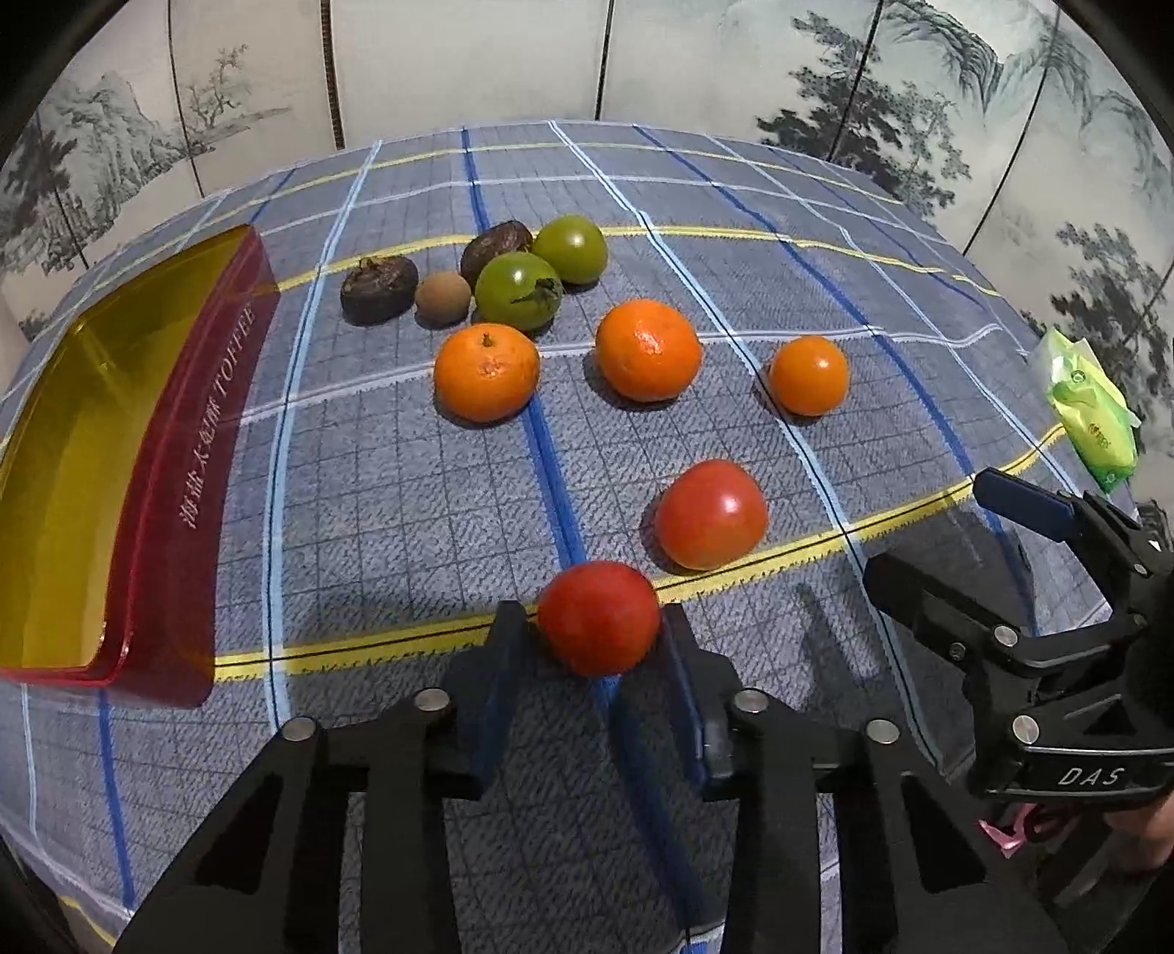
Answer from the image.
Horizontal centring requires the red toffee tin near [213, 456] to move toward the right.
If the robot picked up the small red tomato near [599, 617], it would carry it to the red toffee tin near [213, 456] by moving it to the left in the frame.
Since the bigger red tomato near [710, 514] won't move, the red toffee tin near [213, 456] must go to the right in the image to meet it.
Vertical direction of the small red tomato near [599, 617] from the red toffee tin near [213, 456] in the frame: down
